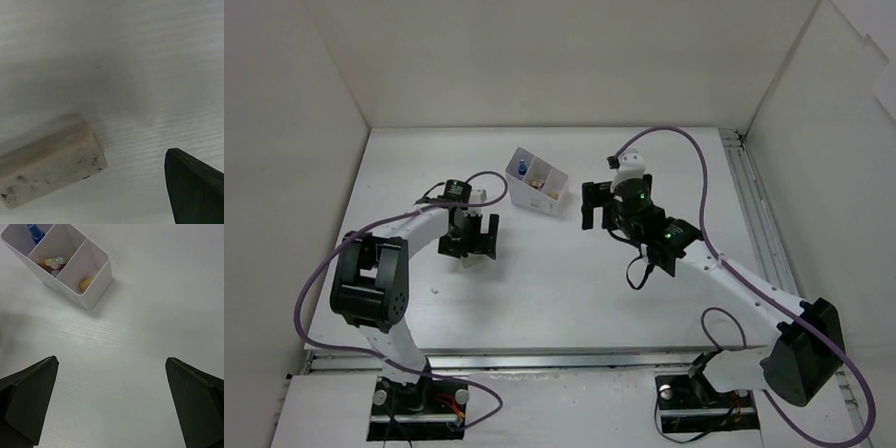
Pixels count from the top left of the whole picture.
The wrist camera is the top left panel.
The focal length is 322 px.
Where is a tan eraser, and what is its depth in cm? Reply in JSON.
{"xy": [47, 162], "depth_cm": 14.5}
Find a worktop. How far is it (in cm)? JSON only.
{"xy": [148, 13], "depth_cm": 12.7}
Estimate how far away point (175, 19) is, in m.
0.129
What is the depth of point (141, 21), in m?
0.128
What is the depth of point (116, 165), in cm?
16.5
